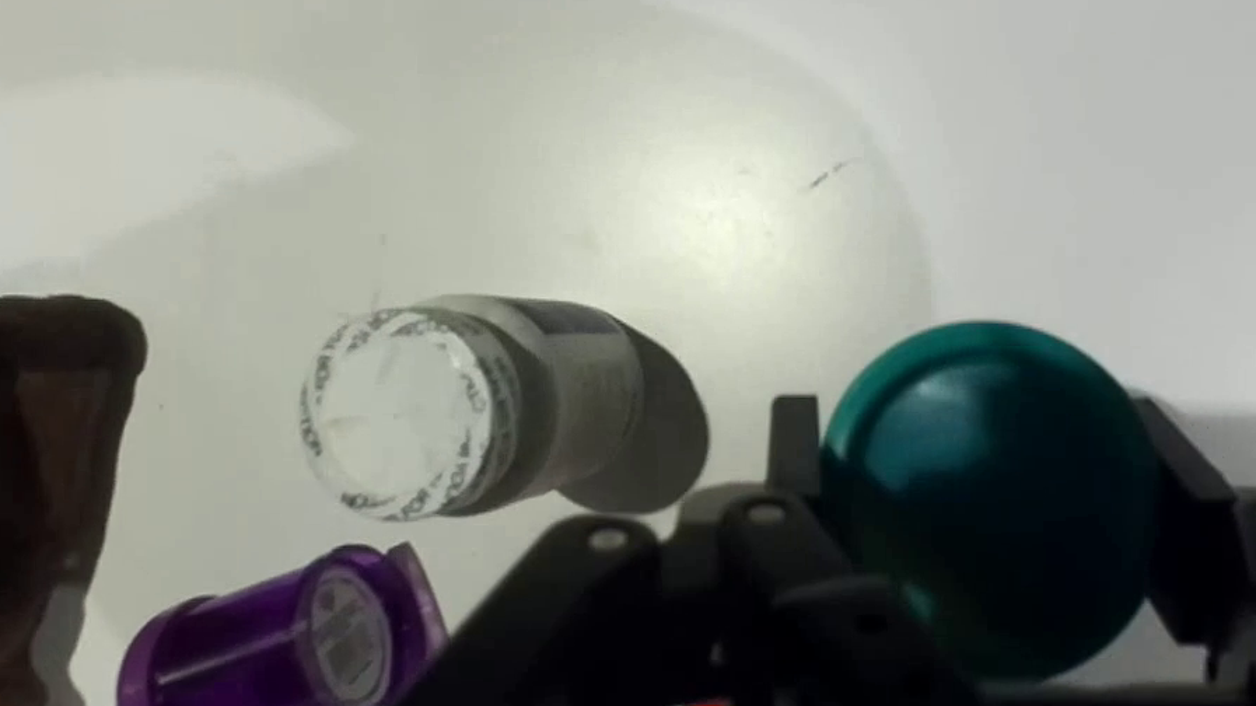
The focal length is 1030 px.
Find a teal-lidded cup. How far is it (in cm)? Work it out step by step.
Pixel: (989, 454)
Endpoints: (872, 363), (1133, 613)
Size in pixels = √((1133 − 872)² + (613 − 363)²) = 361 px
True size ≈ 5.2 cm
Distance from the camera = focal length × true size ÷ size in pixels = 1030 × 5.2 ÷ 361 = 14.8 cm
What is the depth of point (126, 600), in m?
0.298
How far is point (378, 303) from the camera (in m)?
0.286
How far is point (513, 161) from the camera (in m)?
0.280
